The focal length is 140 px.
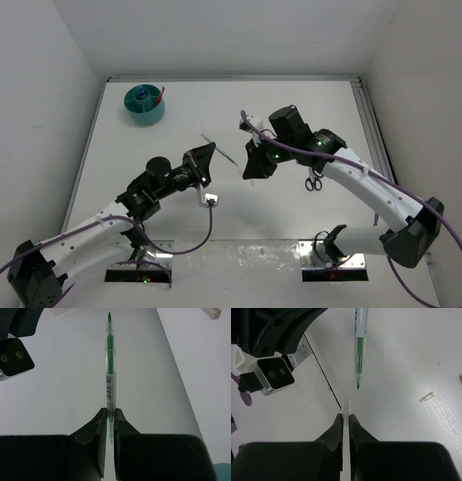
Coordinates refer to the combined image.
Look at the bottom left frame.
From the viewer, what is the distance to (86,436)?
0.250ft

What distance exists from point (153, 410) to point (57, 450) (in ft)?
2.262

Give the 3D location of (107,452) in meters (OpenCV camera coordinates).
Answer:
(-0.045, 0.275, 0.691)

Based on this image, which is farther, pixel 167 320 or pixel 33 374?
pixel 33 374

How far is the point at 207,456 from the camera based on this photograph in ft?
0.104

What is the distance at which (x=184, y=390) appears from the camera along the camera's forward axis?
676 millimetres

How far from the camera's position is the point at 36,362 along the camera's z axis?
0.791 meters

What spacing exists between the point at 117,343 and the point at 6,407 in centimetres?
71.7

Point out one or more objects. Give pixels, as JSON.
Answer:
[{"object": "tan eraser block", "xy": [210, 312]}]

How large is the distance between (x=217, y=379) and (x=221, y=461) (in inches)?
11.91

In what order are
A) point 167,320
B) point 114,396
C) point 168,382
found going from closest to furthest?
point 114,396
point 167,320
point 168,382

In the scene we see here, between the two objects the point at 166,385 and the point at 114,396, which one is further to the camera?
the point at 166,385

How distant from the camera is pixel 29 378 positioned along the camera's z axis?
2.581ft

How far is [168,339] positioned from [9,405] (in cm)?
90.6

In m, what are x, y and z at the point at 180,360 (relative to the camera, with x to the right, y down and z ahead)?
(0.263, -0.145, 0.571)

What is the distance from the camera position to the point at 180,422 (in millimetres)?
666

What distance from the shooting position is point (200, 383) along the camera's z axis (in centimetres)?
47.4

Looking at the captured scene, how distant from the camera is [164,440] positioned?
34 mm
